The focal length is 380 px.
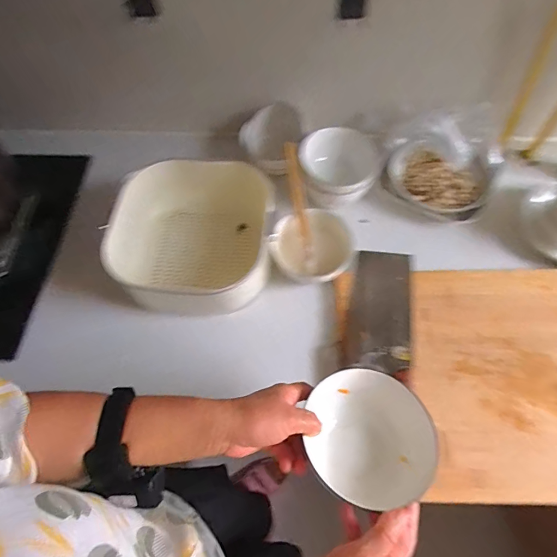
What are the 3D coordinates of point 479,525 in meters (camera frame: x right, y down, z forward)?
(0.954, 1.168, 1.816)

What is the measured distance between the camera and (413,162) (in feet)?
2.520

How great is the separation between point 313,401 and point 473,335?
312 millimetres

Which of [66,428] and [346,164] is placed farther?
[346,164]

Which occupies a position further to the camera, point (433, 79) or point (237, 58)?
point (237, 58)

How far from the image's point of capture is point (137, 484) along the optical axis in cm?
36.9

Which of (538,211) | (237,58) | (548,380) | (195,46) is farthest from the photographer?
(237,58)

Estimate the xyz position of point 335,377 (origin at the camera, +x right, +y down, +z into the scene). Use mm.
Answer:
(65, 112, 433)

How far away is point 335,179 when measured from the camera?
76.2 centimetres

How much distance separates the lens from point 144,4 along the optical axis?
0.736 metres

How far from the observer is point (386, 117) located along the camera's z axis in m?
0.796

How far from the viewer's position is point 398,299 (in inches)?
24.14

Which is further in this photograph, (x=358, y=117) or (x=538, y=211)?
(x=358, y=117)

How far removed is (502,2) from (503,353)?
21.52 inches

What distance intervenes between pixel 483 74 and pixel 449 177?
189 millimetres

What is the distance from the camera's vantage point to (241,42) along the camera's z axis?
1.121 meters

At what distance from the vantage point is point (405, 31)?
671mm

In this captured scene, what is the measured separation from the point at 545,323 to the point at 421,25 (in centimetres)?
53.4

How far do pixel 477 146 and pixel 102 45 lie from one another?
0.827m

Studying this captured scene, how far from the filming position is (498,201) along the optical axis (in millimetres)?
664

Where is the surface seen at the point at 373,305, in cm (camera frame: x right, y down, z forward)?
(15.1, 4.3, 61.0)

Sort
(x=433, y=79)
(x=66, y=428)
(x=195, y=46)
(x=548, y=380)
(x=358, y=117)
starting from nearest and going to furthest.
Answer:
1. (x=66, y=428)
2. (x=548, y=380)
3. (x=433, y=79)
4. (x=358, y=117)
5. (x=195, y=46)

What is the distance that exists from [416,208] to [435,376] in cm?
30.7
